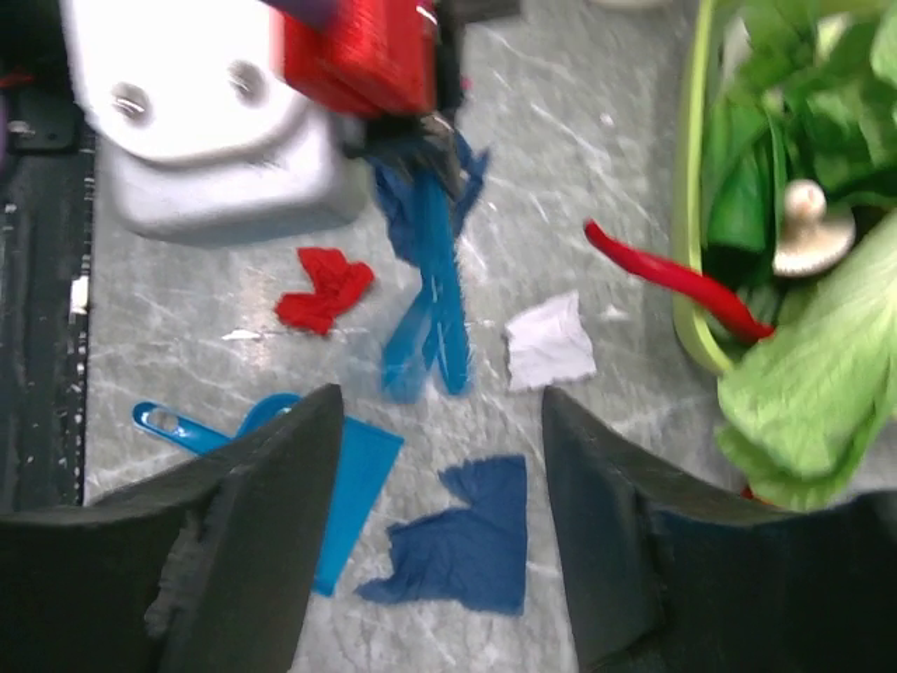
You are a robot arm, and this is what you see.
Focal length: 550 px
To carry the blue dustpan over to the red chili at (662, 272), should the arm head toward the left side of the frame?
no
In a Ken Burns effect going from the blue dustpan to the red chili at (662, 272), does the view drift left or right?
right
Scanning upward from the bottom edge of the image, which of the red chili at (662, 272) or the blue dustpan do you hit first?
the blue dustpan
